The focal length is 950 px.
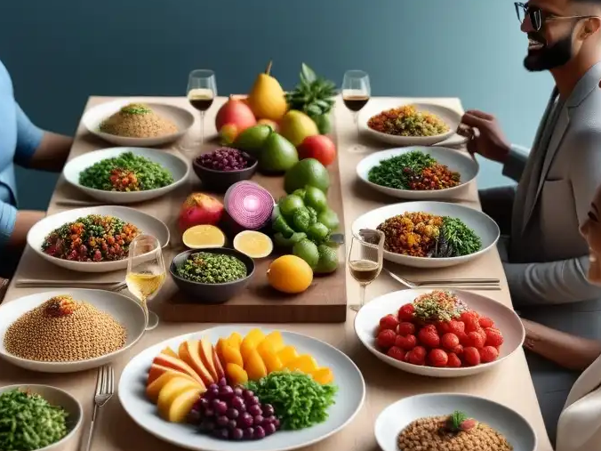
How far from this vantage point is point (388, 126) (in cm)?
313

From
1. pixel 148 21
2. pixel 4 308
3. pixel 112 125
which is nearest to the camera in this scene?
pixel 4 308

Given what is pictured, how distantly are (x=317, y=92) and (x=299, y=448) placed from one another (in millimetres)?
1684

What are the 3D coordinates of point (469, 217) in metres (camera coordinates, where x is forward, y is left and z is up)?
(2.60, -0.46, 0.02)

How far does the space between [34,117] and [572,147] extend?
2.63 m

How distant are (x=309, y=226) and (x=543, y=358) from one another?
0.71 meters

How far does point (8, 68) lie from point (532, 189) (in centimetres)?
249

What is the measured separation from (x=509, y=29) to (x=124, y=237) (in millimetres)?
2419

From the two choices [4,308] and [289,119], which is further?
[289,119]

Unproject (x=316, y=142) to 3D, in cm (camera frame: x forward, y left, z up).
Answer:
(288, -5, 25)

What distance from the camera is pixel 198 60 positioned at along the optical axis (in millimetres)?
4190

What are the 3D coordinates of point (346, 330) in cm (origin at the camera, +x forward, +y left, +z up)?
(213, -10, -23)

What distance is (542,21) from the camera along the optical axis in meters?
2.71

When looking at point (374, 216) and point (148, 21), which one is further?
point (148, 21)

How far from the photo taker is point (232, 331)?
2.06 m

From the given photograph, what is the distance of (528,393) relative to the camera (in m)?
1.91

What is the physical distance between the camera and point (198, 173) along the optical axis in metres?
2.76

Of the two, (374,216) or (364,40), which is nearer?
(374,216)

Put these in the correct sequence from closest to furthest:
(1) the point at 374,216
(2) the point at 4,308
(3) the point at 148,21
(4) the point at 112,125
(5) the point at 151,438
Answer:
(5) the point at 151,438, (2) the point at 4,308, (1) the point at 374,216, (4) the point at 112,125, (3) the point at 148,21

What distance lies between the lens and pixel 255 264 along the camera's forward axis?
2303 millimetres

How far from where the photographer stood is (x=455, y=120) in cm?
328

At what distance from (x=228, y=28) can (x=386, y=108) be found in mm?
1045

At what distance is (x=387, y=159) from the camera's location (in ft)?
9.53
